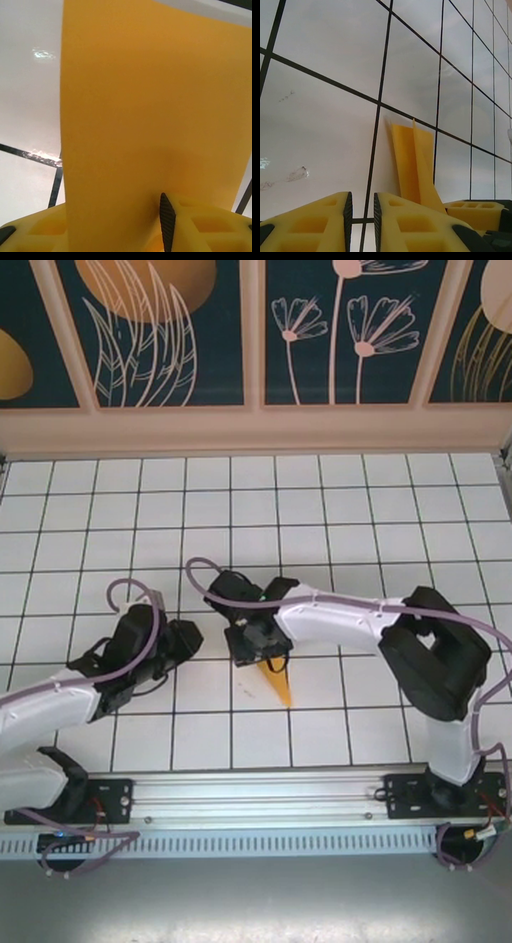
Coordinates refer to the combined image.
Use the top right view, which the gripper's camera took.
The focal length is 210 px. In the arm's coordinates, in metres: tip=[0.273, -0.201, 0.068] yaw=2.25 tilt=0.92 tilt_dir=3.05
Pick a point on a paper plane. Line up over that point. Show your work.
Paper plane: at (412, 160)
Where the gripper would land: (300, 186)
Error right in the image ≈ 0.118 m
Error up in the image ≈ 0.015 m
Image right, in the arm's axes = (cos(yaw), sin(yaw)) = (cos(2.25), sin(2.25)) = (-0.628, 0.778)
Image up, in the arm's axes = (-sin(yaw), cos(yaw)) = (-0.778, -0.628)
Move = error right * image right + error up * image up = 0.118 * (-0.628, 0.778) + 0.015 * (-0.778, -0.628) = (-0.086, 0.082) m
Target = tip + move = (0.273, -0.201) + (-0.086, 0.082) = (0.187, -0.119) m
Length of the move = sqrt((-0.086)^2 + 0.082^2) = 0.119 m
Lined up before moving (within 0.02 m)? 0.119 >= 0.02, so no
